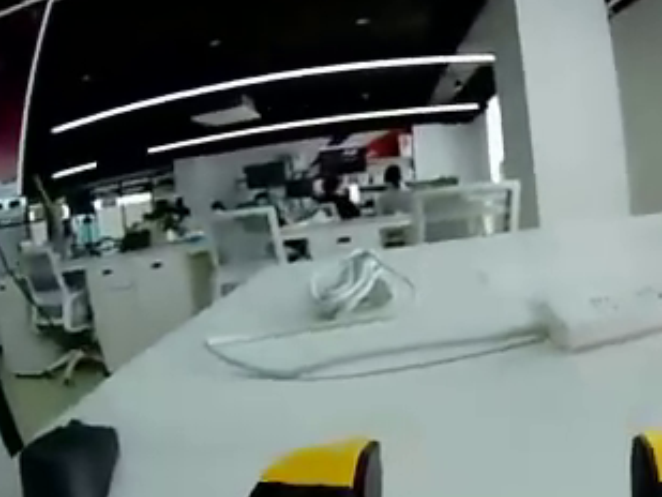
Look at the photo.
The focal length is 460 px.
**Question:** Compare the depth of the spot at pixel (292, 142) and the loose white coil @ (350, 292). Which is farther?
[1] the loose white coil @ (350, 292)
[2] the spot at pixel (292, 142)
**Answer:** [2]

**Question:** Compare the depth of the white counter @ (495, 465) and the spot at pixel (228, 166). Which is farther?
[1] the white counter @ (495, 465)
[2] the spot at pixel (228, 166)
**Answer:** [2]

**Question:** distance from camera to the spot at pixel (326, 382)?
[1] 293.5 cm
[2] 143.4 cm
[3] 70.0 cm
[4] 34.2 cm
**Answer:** [4]

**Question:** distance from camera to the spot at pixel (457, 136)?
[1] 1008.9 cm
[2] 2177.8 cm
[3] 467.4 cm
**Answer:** [3]

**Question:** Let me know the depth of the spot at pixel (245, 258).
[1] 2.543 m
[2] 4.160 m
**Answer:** [1]

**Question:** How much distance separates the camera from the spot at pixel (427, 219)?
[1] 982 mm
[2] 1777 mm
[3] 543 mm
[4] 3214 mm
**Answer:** [2]

